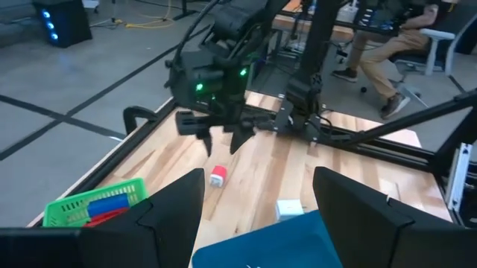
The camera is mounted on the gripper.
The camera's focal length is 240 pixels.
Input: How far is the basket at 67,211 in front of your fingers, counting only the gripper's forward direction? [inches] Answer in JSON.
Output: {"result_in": 9.7}
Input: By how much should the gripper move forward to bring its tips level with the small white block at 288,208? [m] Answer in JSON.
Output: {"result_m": 0.297}
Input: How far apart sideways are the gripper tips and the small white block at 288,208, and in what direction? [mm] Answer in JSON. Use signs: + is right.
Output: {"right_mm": 84}
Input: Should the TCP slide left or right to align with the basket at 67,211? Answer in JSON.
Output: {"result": "left"}
